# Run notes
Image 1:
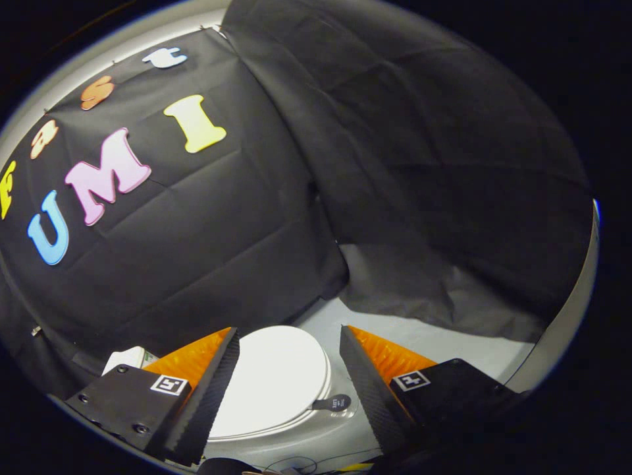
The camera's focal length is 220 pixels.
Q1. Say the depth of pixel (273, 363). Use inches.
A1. Depth: 16.9 in.

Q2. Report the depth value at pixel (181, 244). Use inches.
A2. Approximately 27.0 in.

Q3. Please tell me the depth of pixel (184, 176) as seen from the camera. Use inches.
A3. Pixel (184, 176) sits about 26.0 in away.

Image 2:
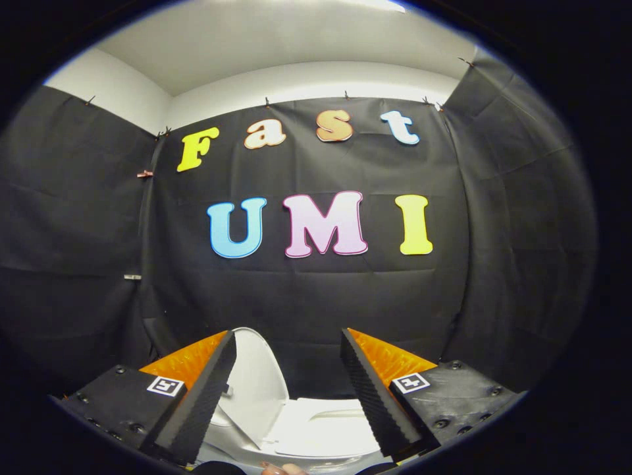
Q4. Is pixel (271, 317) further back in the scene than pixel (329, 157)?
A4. nope

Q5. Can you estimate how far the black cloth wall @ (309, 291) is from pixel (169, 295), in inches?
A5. Best guess: 31.8 in.

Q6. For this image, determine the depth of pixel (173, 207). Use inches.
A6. The camera is 41.5 in from pixel (173, 207).

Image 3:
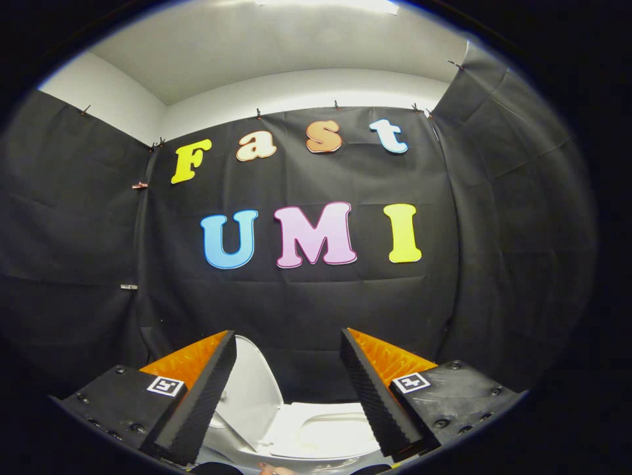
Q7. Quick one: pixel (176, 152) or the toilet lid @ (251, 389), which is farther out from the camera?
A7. That would be pixel (176, 152).

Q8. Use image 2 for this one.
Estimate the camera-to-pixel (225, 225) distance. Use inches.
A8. I'd estimate 39.5 in.

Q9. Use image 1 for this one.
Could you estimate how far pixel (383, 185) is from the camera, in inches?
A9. Its depth is about 26.4 in.

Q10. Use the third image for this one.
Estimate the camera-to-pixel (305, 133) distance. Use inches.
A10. 48.8 in or so.

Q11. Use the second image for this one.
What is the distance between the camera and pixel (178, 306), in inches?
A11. Maybe 38.2 in.

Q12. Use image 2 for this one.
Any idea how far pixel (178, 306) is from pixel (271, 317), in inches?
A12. My estimate is 22.2 in.

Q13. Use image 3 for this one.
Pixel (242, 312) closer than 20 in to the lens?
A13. nope

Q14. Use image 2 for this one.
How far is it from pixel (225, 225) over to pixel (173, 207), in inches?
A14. My estimate is 16.2 in.

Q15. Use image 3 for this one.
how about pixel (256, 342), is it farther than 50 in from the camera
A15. nope

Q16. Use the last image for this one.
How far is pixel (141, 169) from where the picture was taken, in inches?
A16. Close to 45.0 in.

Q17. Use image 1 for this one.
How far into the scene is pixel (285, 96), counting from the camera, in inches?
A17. Looks like 27.9 in.

